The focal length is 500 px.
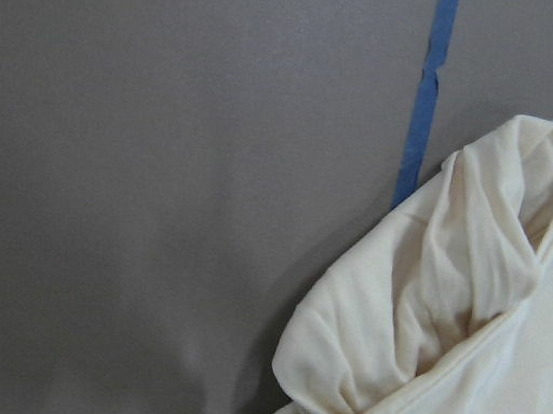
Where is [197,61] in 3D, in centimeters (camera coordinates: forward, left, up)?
(16.0, 2.5, 4.6)

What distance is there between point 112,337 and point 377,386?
0.085 m

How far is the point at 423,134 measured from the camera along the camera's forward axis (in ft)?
0.645

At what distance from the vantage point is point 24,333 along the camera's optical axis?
0.460 ft

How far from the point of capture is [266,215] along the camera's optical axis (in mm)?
170

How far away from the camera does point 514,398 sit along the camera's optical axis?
19.6cm

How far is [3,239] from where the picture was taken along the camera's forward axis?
0.139m

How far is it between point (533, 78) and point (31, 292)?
8.40 inches

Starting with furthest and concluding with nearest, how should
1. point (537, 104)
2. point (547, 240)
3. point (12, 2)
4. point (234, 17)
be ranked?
point (537, 104) > point (547, 240) > point (234, 17) > point (12, 2)

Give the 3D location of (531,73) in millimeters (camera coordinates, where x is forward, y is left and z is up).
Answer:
(221, -110, 58)

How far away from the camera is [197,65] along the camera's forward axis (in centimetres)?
16.0

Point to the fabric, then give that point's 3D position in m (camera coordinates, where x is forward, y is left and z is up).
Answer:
(454, 326), at (0.177, -0.062, -0.042)

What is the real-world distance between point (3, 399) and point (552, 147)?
209mm

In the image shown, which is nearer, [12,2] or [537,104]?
[12,2]

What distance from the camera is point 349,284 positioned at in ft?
0.548

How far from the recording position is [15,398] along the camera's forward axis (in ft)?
0.457

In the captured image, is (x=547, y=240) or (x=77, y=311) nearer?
(x=77, y=311)

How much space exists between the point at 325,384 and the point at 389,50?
122mm
